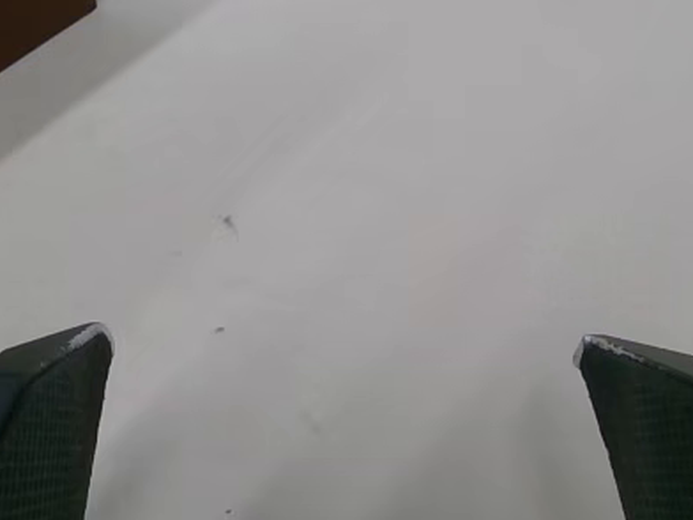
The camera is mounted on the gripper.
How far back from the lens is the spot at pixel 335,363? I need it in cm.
Estimated at 14.0 centimeters.
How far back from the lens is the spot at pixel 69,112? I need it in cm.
Estimated at 20.0 centimeters.
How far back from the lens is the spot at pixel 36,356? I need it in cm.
Estimated at 7.7 centimeters.
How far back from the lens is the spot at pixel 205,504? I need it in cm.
Estimated at 12.3 centimeters.
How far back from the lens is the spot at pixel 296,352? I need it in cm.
Estimated at 14.2 centimeters.
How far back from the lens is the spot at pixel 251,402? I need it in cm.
Estimated at 13.5 centimeters.
